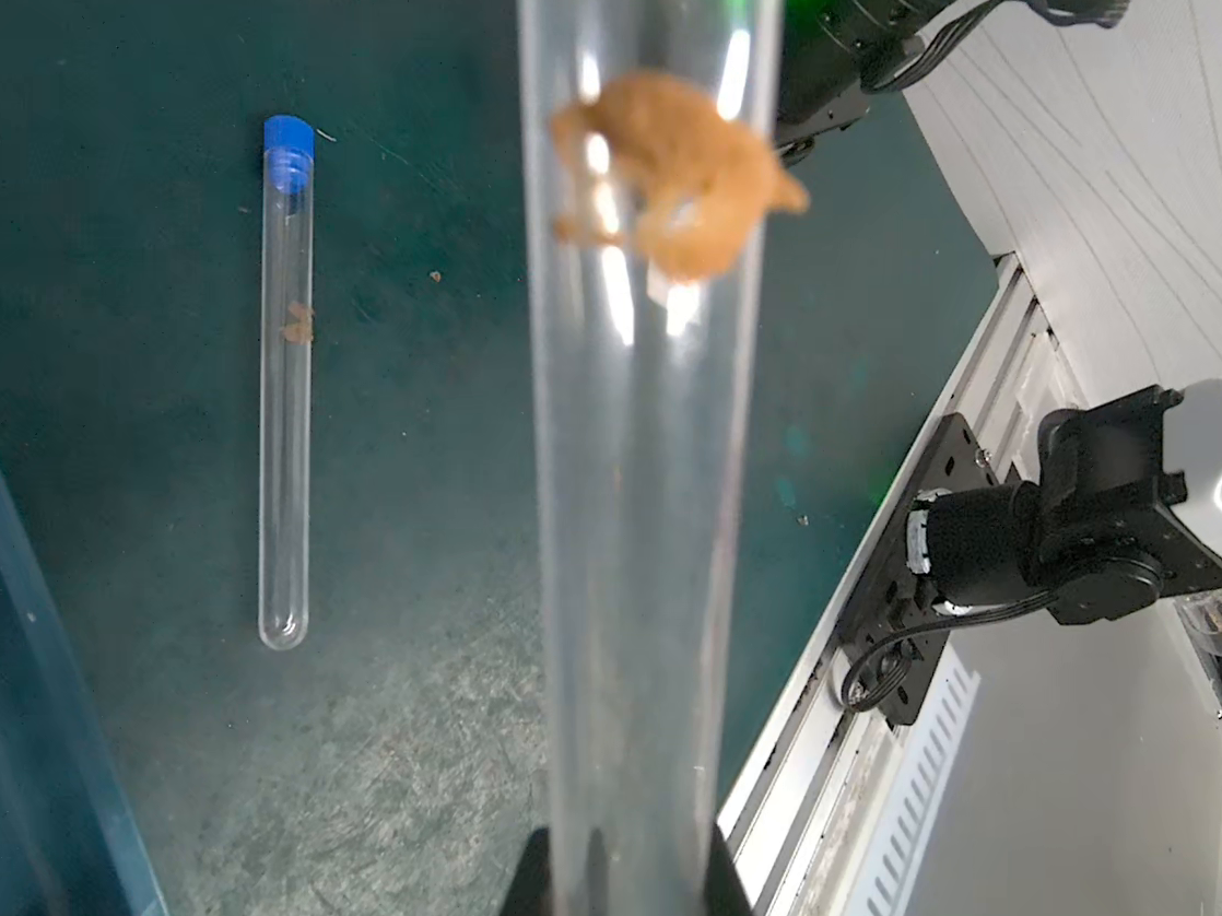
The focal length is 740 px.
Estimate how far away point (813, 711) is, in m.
0.362
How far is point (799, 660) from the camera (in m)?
0.362
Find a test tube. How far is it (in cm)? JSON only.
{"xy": [291, 141], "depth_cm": 24.1}
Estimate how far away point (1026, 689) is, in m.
0.489
